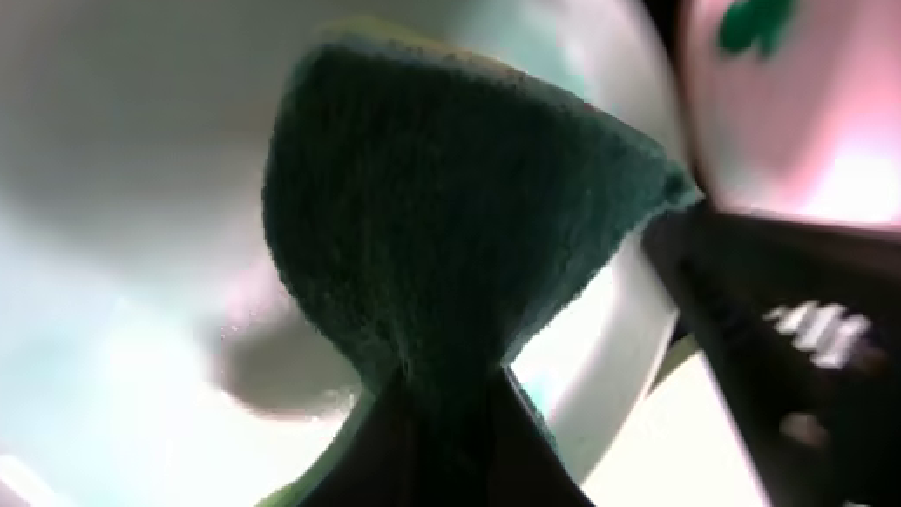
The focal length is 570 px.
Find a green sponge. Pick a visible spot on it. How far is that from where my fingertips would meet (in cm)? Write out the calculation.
Where the fingertips would meet: at (443, 394), depth ≈ 9.5 cm
Green sponge: at (462, 190), depth ≈ 8.2 cm
Forward = object depth − fingertip depth = 8.2 − 9.5 = -1.3 cm
Right of the fingertips ≈ 0.3 cm
Down from the fingertips ≈ -3.4 cm
Total distance = √(forward² + right² + down²) = √((-1.3)² + 0.3² + (-3.4)²) = 3.7 cm
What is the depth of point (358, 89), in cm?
8.6
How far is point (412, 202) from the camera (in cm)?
8.2
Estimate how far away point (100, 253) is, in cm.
11.4
